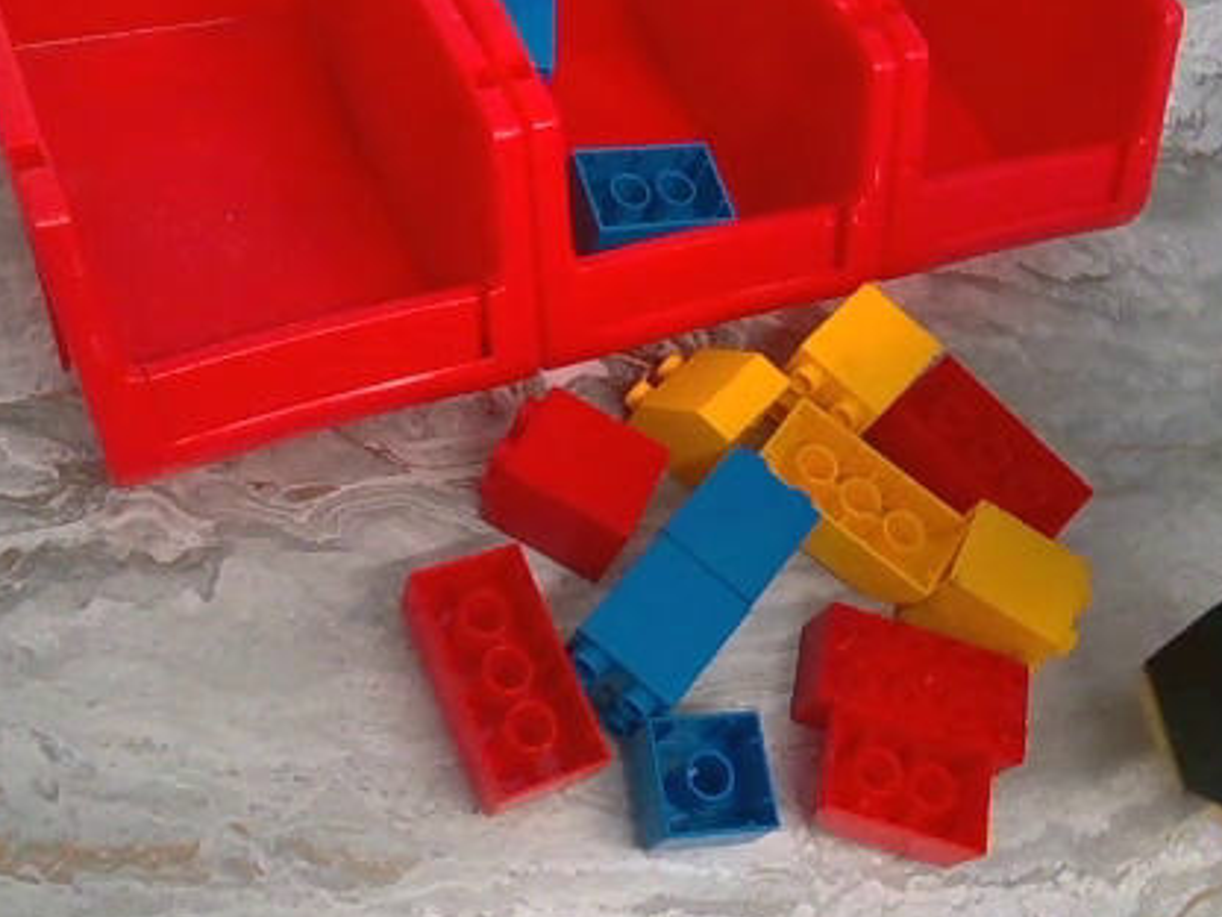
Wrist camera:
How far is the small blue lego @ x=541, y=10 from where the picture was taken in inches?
14.4 inches.
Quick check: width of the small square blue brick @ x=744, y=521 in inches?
1.2 inches.
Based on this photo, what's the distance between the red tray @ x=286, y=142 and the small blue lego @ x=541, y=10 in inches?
3.6 inches.
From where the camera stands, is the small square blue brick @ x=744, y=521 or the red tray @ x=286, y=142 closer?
The small square blue brick.
